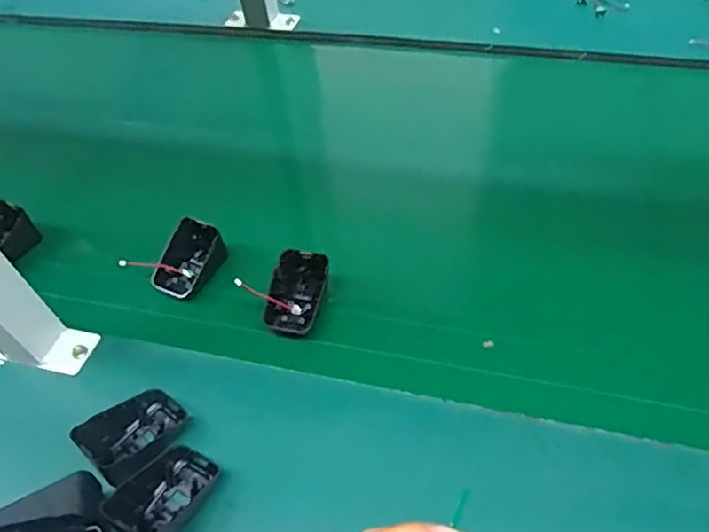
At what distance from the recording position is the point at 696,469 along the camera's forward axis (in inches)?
13.78

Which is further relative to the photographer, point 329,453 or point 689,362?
point 689,362

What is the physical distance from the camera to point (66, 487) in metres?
0.36

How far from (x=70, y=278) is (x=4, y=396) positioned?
13.1 centimetres

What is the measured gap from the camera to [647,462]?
1.170ft

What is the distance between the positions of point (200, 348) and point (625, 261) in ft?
1.35

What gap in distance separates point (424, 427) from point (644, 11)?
0.68m

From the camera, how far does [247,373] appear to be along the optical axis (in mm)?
447

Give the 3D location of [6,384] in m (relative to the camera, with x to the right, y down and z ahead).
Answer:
(-0.285, 0.099, 0.458)

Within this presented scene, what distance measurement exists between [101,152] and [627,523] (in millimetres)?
680

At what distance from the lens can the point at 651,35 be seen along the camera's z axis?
28.83 inches

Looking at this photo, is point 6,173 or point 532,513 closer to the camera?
point 532,513

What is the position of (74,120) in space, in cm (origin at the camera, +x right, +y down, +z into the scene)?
(-35.3, -18.0, 73.7)

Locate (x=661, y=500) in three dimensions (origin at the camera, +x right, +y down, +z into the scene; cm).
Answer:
(19.9, 15.3, 34.2)

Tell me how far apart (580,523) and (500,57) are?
23.43 inches

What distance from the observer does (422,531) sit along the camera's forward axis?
242mm

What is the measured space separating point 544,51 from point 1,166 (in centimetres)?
68.1

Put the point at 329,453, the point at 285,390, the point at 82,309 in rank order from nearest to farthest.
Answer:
the point at 329,453, the point at 285,390, the point at 82,309

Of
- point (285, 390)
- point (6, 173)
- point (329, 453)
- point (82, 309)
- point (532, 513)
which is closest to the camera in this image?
point (532, 513)

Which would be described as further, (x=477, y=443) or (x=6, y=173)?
(x=6, y=173)

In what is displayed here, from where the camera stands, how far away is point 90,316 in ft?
1.65

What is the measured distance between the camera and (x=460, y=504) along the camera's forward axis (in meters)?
0.35

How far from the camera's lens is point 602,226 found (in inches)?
22.61
